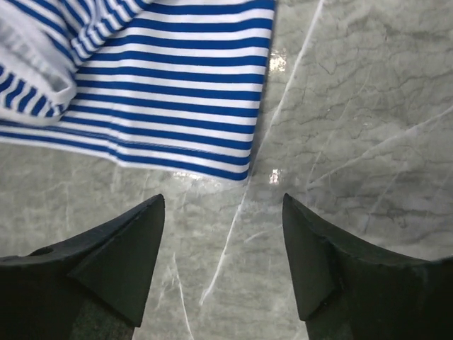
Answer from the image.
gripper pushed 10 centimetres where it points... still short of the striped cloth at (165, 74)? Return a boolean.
false
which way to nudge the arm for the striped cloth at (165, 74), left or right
left
